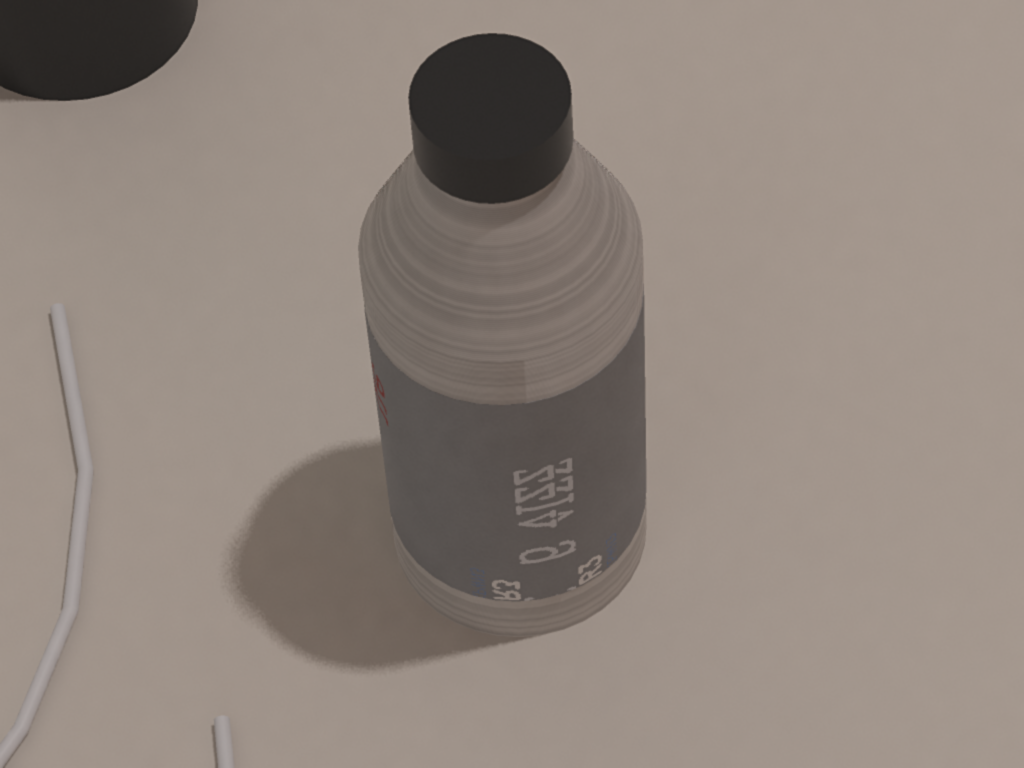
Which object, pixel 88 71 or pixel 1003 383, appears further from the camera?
pixel 88 71

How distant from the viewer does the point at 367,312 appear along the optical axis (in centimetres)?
66.4

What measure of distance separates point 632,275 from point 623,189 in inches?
0.80

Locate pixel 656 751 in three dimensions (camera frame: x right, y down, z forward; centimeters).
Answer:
(3.0, 7.7, 71.2)

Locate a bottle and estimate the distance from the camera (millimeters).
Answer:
(507,347), 642 millimeters

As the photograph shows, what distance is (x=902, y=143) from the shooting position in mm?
801

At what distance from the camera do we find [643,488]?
2.363 ft

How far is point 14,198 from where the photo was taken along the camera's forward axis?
80.2 cm

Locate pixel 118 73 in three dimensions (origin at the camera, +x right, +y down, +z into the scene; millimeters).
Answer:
(-94, -74, 814)

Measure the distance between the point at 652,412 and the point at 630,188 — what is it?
0.064 meters

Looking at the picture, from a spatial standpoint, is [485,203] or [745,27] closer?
[485,203]

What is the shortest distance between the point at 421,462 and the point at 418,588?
0.057 m

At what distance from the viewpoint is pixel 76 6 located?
2.596 feet

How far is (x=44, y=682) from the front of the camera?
724mm

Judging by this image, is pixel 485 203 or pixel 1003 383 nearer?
pixel 485 203

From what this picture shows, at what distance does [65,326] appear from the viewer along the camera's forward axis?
2.547ft

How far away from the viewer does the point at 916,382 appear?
0.762 m

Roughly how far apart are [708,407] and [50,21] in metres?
0.180
